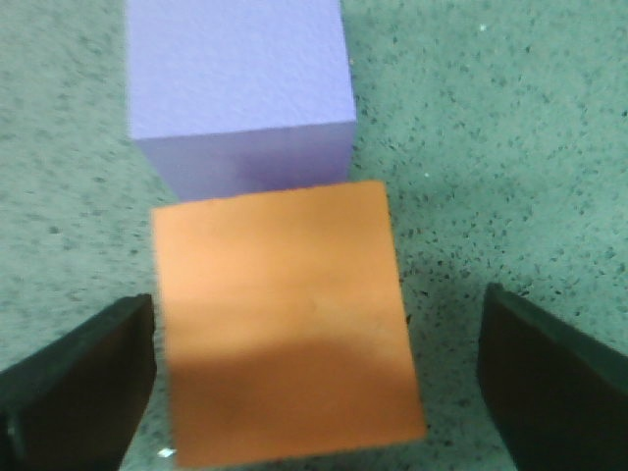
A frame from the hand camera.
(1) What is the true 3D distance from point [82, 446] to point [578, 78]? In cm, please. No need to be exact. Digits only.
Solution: 21
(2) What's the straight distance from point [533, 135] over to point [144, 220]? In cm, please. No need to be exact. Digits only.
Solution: 16
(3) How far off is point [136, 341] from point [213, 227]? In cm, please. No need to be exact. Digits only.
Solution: 4
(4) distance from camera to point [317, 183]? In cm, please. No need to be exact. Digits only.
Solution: 17
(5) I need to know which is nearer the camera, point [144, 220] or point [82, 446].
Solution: point [82, 446]
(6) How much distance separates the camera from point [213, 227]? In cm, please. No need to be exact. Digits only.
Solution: 12
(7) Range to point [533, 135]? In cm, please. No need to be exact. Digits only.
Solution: 19
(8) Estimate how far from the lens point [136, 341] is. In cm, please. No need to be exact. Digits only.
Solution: 10
